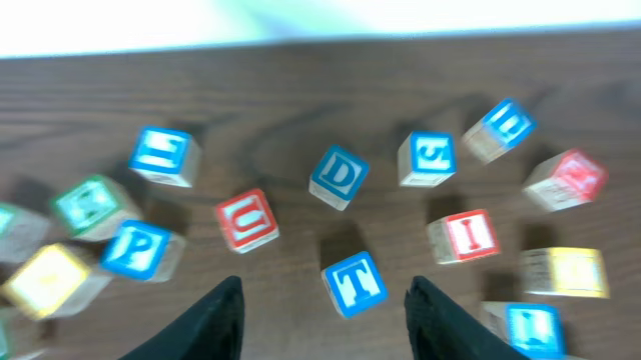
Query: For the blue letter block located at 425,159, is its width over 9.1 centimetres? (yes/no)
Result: No
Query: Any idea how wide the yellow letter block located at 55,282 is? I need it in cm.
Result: About 4.2 centimetres across.
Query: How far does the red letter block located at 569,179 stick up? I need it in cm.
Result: I'd say 3.1 centimetres.
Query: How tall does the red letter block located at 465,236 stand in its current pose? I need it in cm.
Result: I'd say 3.0 centimetres.
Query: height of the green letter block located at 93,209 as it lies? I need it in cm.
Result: It's 2.8 centimetres tall.
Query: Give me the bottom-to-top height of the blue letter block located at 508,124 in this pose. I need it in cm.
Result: Its top is 3.1 centimetres up.
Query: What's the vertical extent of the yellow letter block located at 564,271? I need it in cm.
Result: It's 3.1 centimetres tall.
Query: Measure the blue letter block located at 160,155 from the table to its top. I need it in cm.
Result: It's 2.7 centimetres tall.
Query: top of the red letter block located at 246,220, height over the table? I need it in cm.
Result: It reaches 2.7 centimetres.
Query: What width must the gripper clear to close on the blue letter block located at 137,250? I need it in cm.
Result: Looks like 3.1 centimetres.
